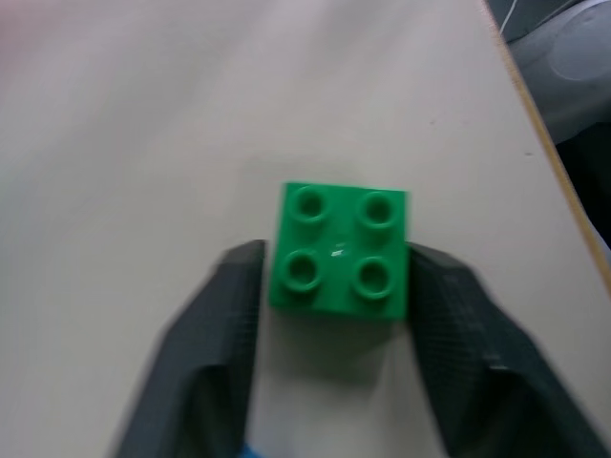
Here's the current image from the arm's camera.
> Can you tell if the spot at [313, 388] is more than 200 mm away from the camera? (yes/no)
no
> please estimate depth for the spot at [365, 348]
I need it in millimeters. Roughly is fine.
about 97 mm
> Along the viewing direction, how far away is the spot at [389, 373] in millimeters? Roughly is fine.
about 94 mm
